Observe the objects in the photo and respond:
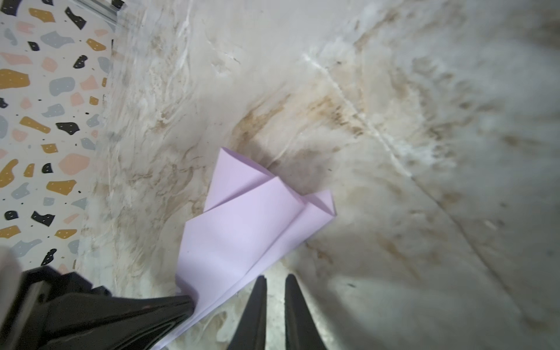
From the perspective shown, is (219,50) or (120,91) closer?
(219,50)

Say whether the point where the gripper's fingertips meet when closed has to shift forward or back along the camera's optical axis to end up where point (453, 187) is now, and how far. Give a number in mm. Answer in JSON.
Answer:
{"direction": "back", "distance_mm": 25}

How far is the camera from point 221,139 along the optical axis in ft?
0.533

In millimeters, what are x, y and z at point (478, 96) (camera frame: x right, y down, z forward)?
(70, -25, 68)

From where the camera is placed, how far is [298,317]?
67mm

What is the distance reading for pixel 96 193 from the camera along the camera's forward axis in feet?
1.489

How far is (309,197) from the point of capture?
0.102m

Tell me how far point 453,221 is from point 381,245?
2.6 cm

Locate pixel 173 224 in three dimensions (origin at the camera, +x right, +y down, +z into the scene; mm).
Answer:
(-103, 48, 197)

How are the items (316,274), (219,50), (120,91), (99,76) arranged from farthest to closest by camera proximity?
(99,76)
(120,91)
(219,50)
(316,274)

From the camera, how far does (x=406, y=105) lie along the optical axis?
82mm

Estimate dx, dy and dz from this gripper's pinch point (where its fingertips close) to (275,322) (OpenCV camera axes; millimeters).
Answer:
(0, 28, 15)

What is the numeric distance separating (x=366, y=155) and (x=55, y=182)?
76.6 centimetres

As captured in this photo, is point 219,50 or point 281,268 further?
point 219,50

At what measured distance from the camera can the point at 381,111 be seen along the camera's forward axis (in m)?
0.088

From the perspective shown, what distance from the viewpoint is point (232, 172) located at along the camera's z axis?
12.4 cm

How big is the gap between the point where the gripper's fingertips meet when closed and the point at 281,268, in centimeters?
1.7

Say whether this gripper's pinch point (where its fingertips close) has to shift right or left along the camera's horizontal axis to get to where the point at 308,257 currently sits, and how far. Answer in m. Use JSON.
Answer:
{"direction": "right", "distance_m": 0.017}

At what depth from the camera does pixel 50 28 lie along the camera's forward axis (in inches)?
19.40

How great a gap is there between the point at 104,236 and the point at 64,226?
1.067ft

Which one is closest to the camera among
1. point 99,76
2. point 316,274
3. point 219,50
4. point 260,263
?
point 316,274

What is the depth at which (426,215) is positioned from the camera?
0.241 feet

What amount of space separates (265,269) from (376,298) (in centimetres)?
6.1

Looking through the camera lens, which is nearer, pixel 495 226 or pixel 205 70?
pixel 495 226

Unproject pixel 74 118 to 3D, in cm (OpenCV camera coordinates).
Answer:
(-55.4, -14.2, 53.9)

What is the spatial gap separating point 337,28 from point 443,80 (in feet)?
0.196

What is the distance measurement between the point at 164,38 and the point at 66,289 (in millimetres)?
294
